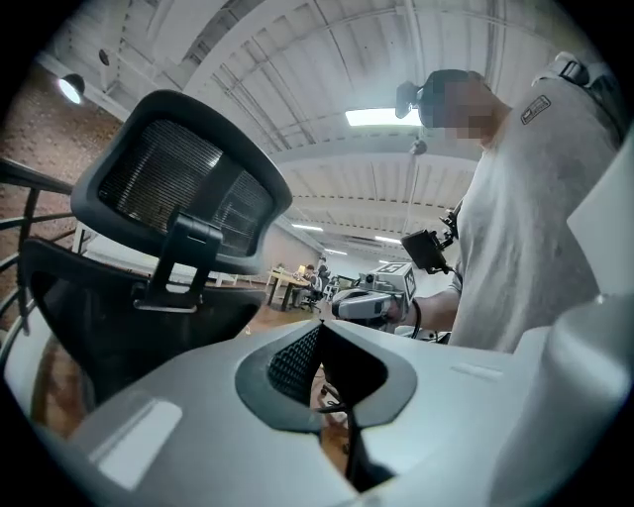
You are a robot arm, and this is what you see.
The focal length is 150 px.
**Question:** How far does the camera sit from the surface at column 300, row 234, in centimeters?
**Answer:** 551.6 cm

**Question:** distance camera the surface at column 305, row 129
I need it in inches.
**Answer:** 74.8 in

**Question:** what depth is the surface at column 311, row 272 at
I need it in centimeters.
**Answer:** 385.8 cm

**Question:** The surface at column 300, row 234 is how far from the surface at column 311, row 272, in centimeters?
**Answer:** 209.7 cm

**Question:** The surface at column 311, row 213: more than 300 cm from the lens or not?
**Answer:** yes

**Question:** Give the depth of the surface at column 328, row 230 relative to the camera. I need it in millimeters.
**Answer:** 5365 mm

